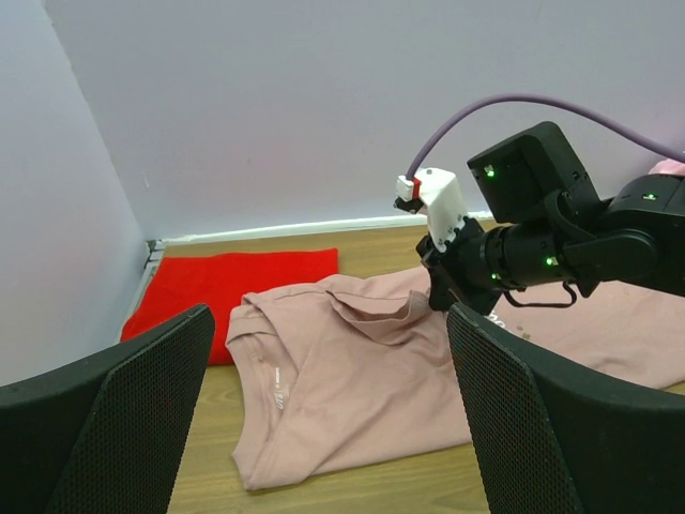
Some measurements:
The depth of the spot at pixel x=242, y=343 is 50 cm.
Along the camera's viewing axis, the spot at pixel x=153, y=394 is 10 cm out.
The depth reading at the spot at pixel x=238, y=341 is 50 cm.
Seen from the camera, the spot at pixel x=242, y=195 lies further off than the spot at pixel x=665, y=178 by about 44 cm.
